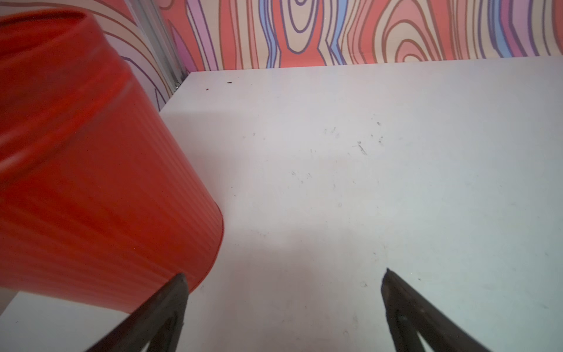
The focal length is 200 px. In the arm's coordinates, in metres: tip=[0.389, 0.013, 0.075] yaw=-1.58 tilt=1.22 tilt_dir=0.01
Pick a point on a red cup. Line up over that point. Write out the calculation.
Red cup: pixel (112, 220)
Spot straight below the gripper: (287, 312)
Error right in the picture ≈ -0.073 m
Error up in the picture ≈ 0.016 m
Picture right, in the arm's axes = (cos(yaw), sin(yaw)) = (cos(-1.58), sin(-1.58)) = (-0.009, -1.000)
Picture up, in the arm's axes = (-sin(yaw), cos(yaw)) = (1.000, -0.009)
Move = error right * picture right + error up * picture up = -0.073 * (-0.009, -1.000) + 0.016 * (1.000, -0.009) = (0.017, 0.073) m
Goal = tip + move = (0.389, 0.013) + (0.017, 0.073) = (0.406, 0.086) m
Distance to move = sqrt(0.017^2 + 0.073^2) = 0.075 m
Lined up before the move (within 0.02 m)? 0.075 >= 0.02, so no
